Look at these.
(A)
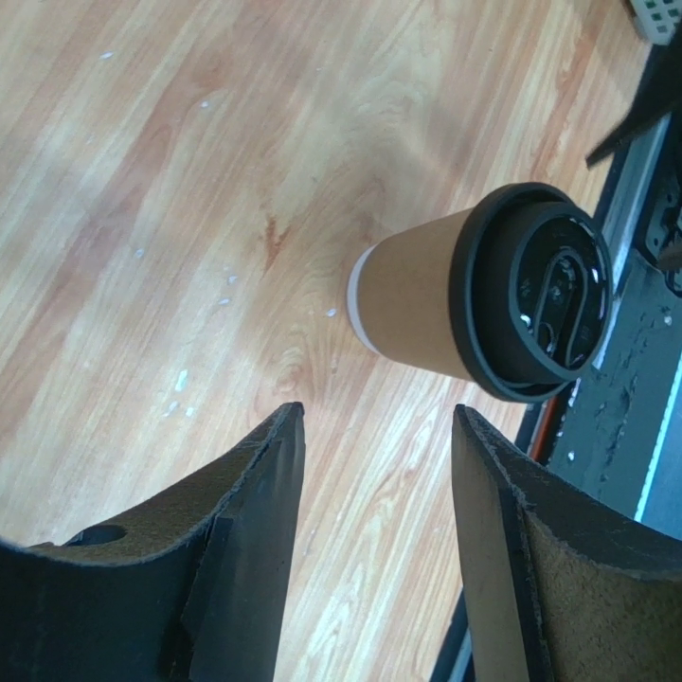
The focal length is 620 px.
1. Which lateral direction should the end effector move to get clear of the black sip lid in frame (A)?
left
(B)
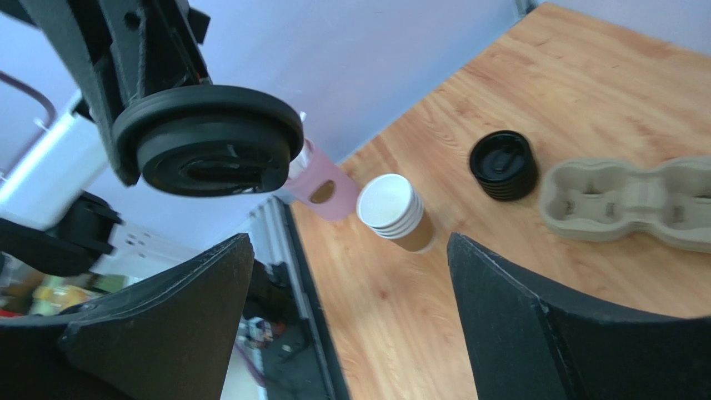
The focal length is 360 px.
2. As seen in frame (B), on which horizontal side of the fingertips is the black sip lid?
right
